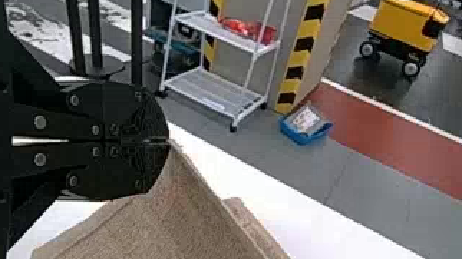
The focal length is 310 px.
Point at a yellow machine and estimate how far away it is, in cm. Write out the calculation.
Location: (408, 23)
Edges: (374, 20), (432, 47)
Size in pixels = √((432 − 374)² + (47 − 20)²) = 64 px
Real size ≈ 69.8 cm
Depth = focal length × real size / size in pixels = 310 × 69.8 / 64 = 338.1 cm
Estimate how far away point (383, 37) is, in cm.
357.3
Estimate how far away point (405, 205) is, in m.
1.686
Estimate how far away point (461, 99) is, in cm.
345.2
